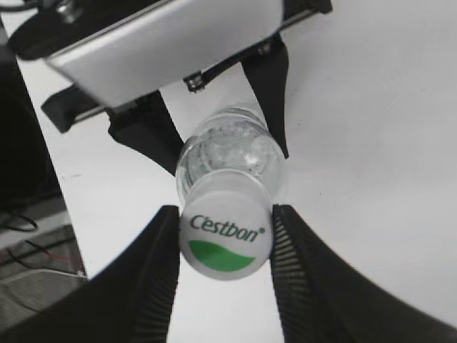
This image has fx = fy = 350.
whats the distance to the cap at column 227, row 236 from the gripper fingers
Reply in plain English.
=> The fingertips are 12 millimeters from the cap at column 227, row 236.
